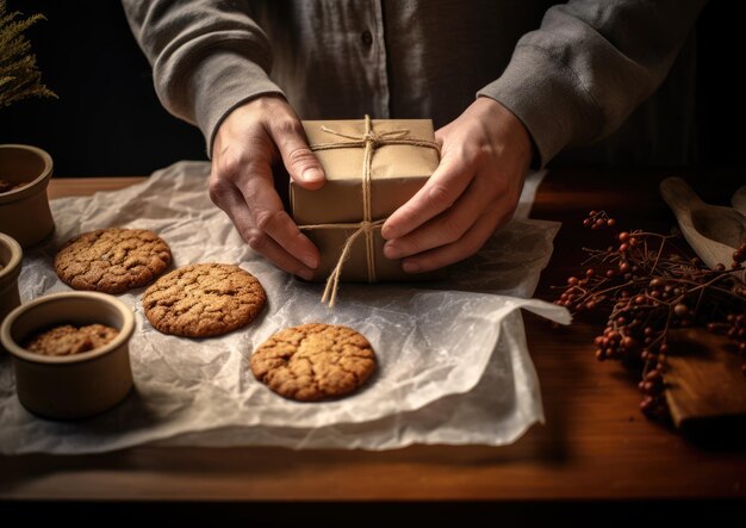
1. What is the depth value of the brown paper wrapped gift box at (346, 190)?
90.7 centimetres, roughly.
